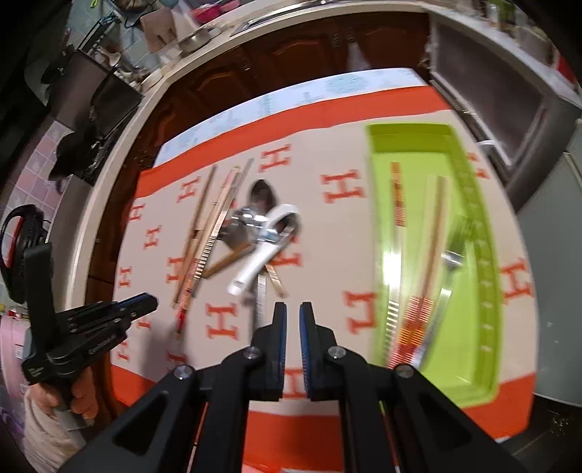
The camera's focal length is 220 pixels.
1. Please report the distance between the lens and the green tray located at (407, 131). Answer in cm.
About 22.1 centimetres
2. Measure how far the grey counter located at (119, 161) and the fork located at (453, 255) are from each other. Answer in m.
About 0.780 metres
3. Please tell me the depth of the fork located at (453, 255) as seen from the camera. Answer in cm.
About 19.0 centimetres
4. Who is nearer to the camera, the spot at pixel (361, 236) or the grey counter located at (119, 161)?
The spot at pixel (361, 236)
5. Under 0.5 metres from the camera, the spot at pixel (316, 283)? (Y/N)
Y
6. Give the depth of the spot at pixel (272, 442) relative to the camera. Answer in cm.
About 18.8 centimetres
